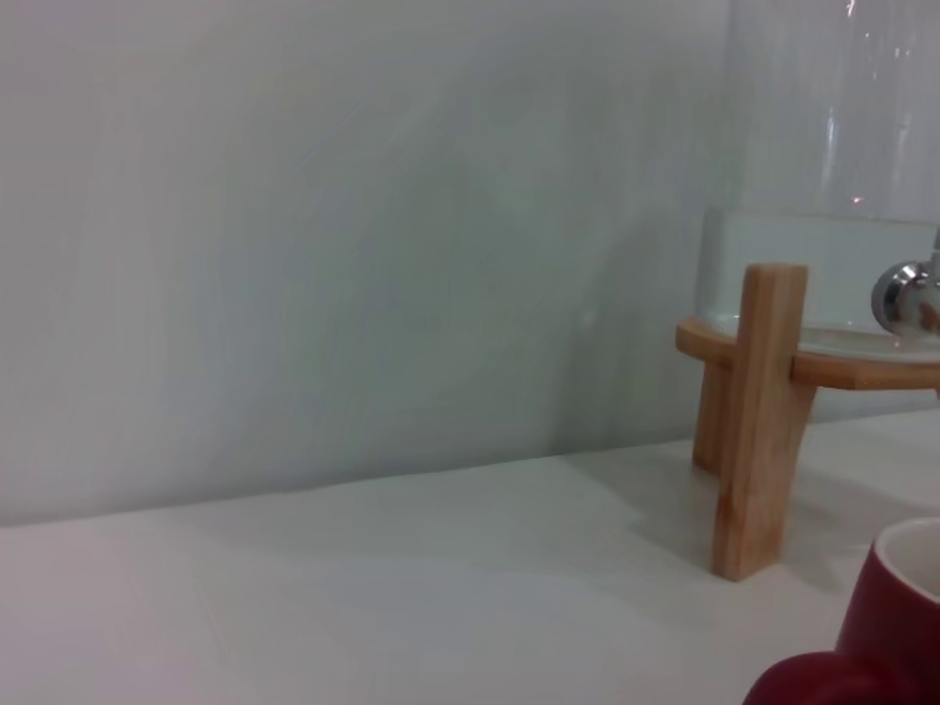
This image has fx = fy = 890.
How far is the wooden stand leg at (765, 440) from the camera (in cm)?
40.1
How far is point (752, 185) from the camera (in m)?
0.49
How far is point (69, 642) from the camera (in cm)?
32.3
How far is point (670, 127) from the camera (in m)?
0.56
